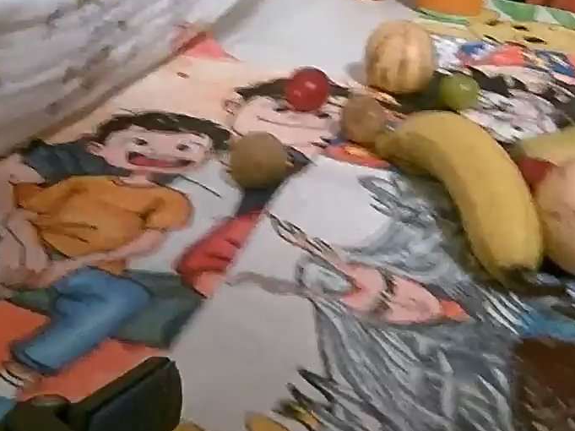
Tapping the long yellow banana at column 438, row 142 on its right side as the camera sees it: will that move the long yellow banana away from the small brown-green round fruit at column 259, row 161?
No
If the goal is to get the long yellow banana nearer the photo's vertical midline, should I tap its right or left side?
Right
